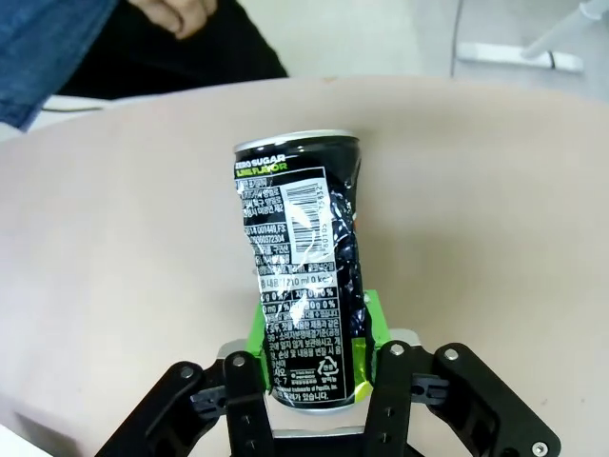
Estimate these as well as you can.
Query: Depth of pixel (210, 100) from the viewer?
Result: 17 centimetres
Query: How far back from the lens is pixel (40, 198)?
Result: 20 centimetres
Query: How far are pixel (328, 244) and pixel (117, 392) from each other?
Result: 21 centimetres
